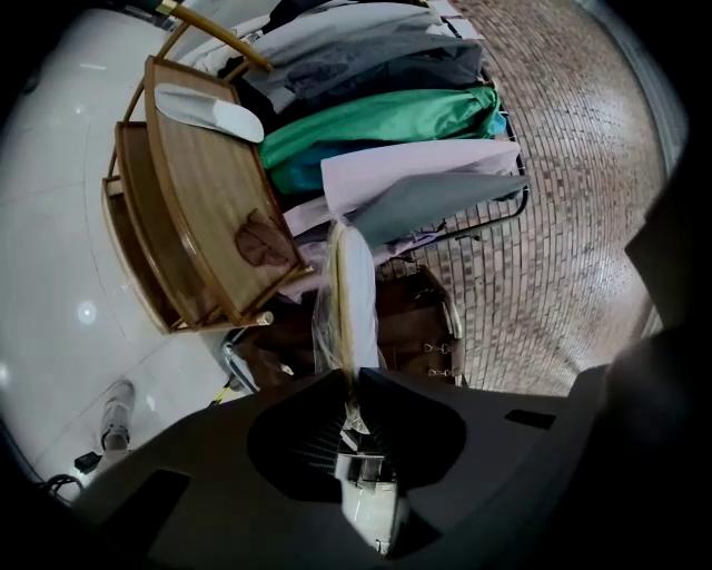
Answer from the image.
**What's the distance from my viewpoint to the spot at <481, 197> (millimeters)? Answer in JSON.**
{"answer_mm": 292}

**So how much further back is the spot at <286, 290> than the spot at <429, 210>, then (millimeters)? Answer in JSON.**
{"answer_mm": 204}

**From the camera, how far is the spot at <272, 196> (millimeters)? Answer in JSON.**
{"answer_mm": 406}

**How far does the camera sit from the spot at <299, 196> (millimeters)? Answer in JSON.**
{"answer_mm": 501}

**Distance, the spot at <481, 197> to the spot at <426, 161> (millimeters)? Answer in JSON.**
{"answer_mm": 144}

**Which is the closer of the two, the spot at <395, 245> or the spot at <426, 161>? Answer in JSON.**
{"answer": "spot at <426, 161>"}

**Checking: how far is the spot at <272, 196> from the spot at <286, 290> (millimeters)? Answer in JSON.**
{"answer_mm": 289}

